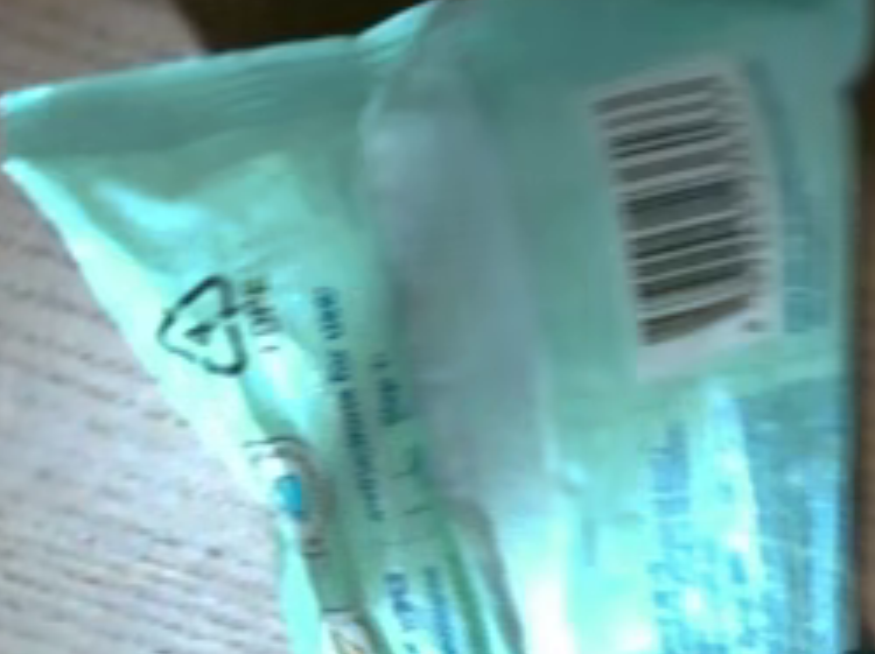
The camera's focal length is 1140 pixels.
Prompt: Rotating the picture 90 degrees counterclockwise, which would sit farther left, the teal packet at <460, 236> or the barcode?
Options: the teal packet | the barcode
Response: the barcode

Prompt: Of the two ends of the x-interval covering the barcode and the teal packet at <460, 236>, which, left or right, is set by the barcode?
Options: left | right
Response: right

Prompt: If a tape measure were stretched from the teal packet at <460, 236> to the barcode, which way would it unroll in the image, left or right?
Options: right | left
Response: right

